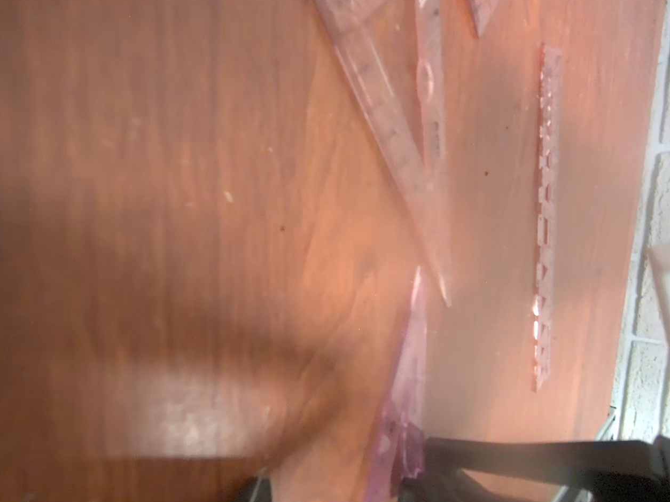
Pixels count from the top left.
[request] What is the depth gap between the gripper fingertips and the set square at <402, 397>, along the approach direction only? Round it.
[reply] About 4 centimetres
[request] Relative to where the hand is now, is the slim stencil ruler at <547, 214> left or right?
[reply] Right
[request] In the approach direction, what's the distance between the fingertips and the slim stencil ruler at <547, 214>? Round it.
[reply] About 16 centimetres
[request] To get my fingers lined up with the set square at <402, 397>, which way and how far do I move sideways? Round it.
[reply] 2 centimetres to the right
